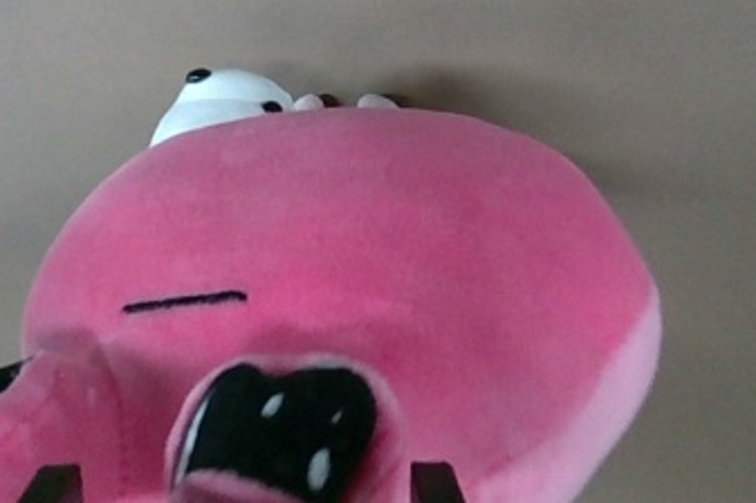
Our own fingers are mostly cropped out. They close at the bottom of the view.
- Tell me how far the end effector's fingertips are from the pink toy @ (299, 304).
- about 5.0 centimetres
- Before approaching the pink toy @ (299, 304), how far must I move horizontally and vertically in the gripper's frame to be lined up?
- 1.1 centimetres to the right, then 2.7 centimetres up
